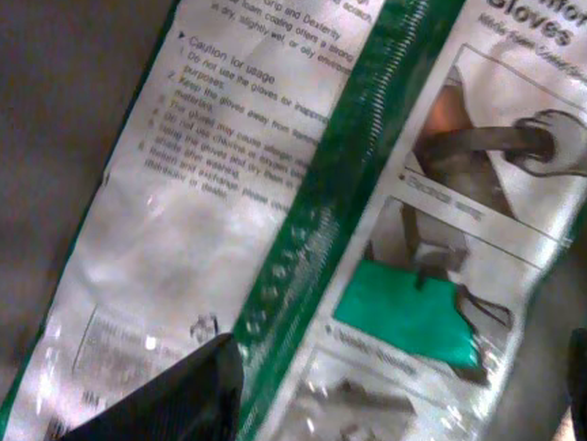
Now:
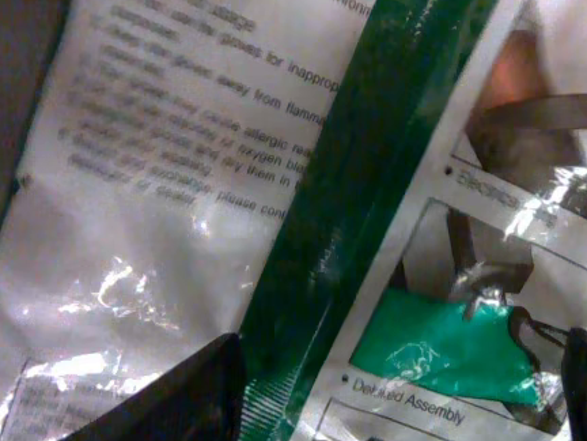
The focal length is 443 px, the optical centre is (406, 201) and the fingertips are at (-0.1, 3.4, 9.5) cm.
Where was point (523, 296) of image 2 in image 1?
[462, 274]
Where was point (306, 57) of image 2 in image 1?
[307, 100]
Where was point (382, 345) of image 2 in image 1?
[357, 303]
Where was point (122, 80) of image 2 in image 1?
[187, 112]
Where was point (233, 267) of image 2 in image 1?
[250, 243]
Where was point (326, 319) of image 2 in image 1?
[316, 283]
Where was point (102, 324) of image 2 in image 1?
[154, 283]
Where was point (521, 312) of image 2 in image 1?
[461, 288]
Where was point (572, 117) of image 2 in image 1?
[486, 142]
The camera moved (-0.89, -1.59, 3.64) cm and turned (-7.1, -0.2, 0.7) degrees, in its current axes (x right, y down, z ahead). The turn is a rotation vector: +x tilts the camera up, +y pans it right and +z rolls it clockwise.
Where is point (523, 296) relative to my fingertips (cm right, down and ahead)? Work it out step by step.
Match in image 1: (462, 274)
Lens distortion: small
Without the rotation = (462, 274) rotated by (7.1, 0.2, -0.7) degrees = (463, 218)
Disparity in y = 218 - 296 = -78 px
Pixels from centre = 218 - 201 = 17 px
Depth = (focal length * move down - pixels from centre * move ahead) / disparity = (443 * (-1.59) - 17 * 3.64) / (-78) = (-704.37 - 61.88) / (-78) = -766.25 / (-78) = 9.8 cm
Right of the camera = (x - centre x) * depth / focal length = (523 - 406) * 9.8 / 443 = 2.6 cm
Down from the camera = (y - centre y) * depth / focal length = (296 - 201) * 9.8 / 443 = 2.1 cm
Offset = (right, down, depth) - fingertips = (2.6, 2.1, 9.8) - (-0.1, 3.4, 9.5) = (2.7, -1.3, 0.3) cm
If I closed now, would that point be between the fingertips? maybe
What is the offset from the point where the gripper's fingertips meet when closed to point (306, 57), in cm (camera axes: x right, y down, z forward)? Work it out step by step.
Match in image 1: (307, 100)
Lens distortion: small
Without the rotation = (307, 100) rotated by (7.1, 0.2, -0.7) degrees = (303, 42)
Disparity in y = 42 - 57 = -15 px
Pixels from centre = 42 - 201 = -159 px
Depth = (focal length * move down - pixels from centre * move ahead) / disparity = (443 * (-1.59) - (-159) * 3.64) / (-15) = (-704.37 - (-578.76)) / (-15) = -125.61 / (-15) = 8.4 cm
Right of the camera = (x - centre x) * depth / focal length = (306 - 406) * 8.4 / 443 = -1.9 cm
Down from the camera = (y - centre y) * depth / focal length = (57 - 201) * 8.4 / 443 = -2.7 cm
Offset = (right, down, depth) - fingertips = (-1.9, -2.7, 8.4) - (-0.1, 3.4, 9.5) = (-1.8, -6.1, -1.1) cm
If I closed now, would that point be between the fingertips? no
